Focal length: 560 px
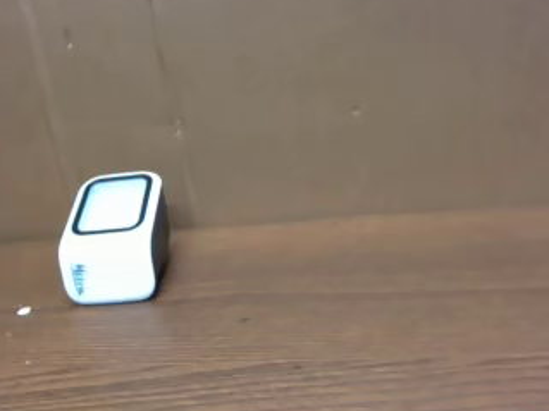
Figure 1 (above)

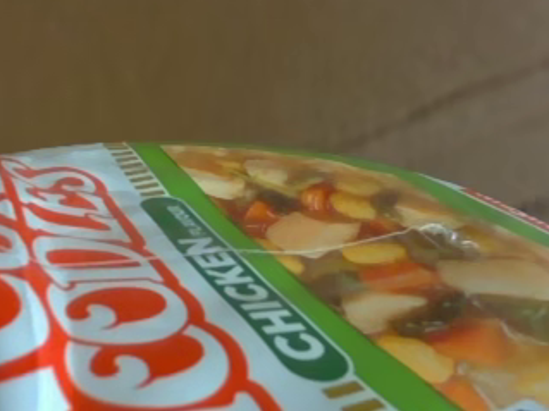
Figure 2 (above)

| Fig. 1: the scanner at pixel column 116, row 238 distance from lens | 49.9 cm |
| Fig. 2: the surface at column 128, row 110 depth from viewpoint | 22.7 cm |
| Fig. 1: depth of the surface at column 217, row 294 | 50.8 cm |
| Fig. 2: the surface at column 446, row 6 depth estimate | 19.6 cm |
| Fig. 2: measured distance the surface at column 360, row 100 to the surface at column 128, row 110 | 9.3 cm |
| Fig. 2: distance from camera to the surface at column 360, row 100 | 20.5 cm |
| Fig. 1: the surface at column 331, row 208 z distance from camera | 63.6 cm |
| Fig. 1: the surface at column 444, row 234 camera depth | 57.1 cm |
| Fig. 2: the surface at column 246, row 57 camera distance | 21.4 cm |
